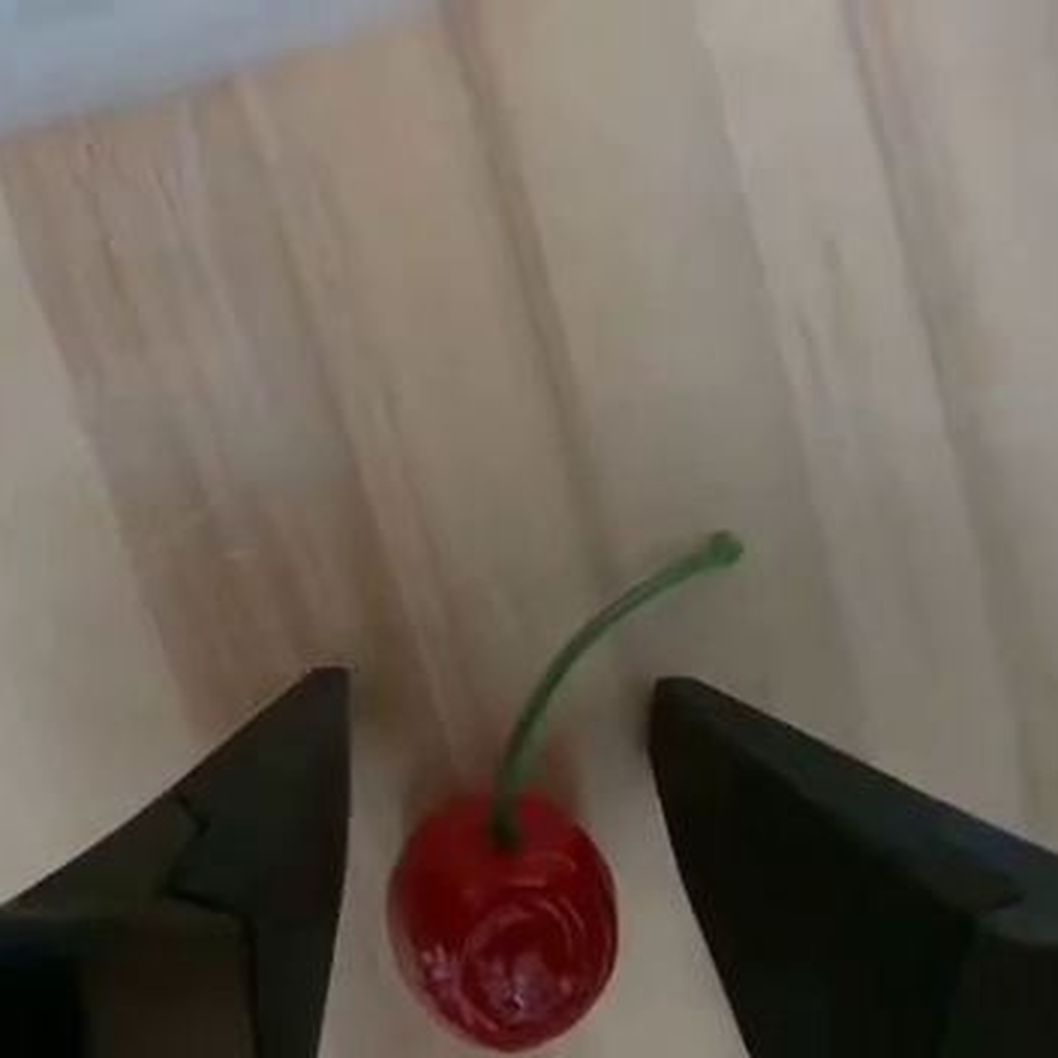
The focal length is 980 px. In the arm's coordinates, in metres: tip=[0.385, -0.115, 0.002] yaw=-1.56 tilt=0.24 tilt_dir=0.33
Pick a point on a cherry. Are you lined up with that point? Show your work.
Cherry: at (500, 915)
Going straight down, the gripper lands at: (493, 708)
Gap right in the picture ≈ 0.001 m
Gap up in the picture ≈ -0.017 m
Picture right, in the arm's axes = (cos(yaw), sin(yaw)) = (cos(-1.56), sin(-1.56)) = (0.011, -1.000)
Picture up, in the arm's axes = (-sin(yaw), cos(yaw)) = (1.000, 0.011)
Move = gap right · picture right + gap up · picture up = 0.001 · (0.011, -1.000) + (-0.017) · (1.000, 0.011) = (-0.017, -0.001) m
Goal = tip + move = (0.385, -0.115) + (-0.017, -0.001) = (0.368, -0.116) m
Distance to move = √((-0.017)² + (-0.001)²) = 0.017 m
Lined up (within 0.02 m)? 0.017 < 0.02, so yes
